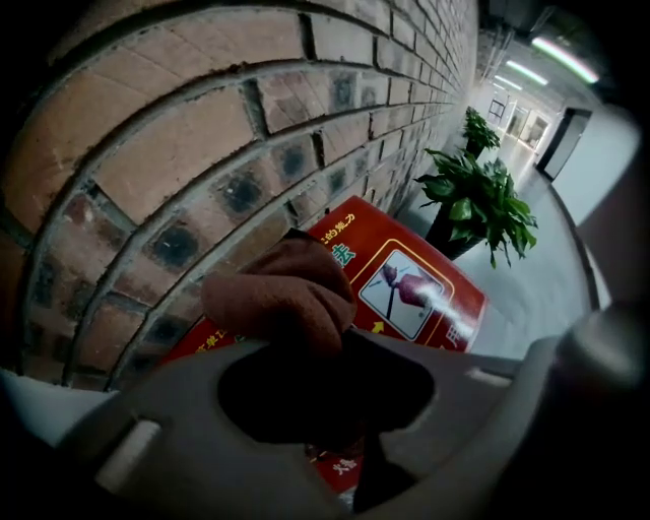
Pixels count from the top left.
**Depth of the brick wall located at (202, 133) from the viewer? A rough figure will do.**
The brick wall located at (202, 133) has a depth from the camera of 69 mm.

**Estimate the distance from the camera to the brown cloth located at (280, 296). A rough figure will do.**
Measured from the camera, the brown cloth located at (280, 296) is 82 mm away.

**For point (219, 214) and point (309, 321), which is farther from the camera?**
Out of point (219, 214) and point (309, 321), the one further from the camera is point (219, 214).

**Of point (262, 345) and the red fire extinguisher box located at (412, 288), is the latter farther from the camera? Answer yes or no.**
yes

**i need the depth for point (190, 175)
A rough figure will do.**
From where the picture was taken, point (190, 175) is about 79 mm away.

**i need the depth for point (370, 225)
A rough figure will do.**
The z-distance from the camera to point (370, 225) is 153 mm.

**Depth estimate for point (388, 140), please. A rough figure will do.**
Point (388, 140) has a depth from the camera of 270 mm.

